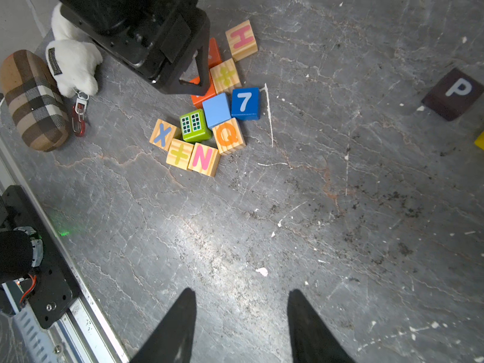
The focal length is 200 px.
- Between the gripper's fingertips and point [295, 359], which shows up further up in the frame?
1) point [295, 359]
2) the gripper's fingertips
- 2)
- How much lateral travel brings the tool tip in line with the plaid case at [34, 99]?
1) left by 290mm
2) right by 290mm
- 1)
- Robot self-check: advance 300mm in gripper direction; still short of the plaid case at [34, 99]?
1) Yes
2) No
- 2)
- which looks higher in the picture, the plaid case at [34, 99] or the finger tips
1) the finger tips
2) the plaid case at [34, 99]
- 2)
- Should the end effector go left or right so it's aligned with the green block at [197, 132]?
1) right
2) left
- 2)
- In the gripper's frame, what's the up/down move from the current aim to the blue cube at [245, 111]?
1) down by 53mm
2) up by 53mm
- 2)
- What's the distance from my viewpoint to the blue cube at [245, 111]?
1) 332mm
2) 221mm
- 2)
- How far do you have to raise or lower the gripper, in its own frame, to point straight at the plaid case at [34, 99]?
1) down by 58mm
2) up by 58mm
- 2)
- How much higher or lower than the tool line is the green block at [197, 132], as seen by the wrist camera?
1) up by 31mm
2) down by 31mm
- 1)
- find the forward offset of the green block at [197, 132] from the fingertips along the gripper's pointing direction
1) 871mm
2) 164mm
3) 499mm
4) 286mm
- 2)
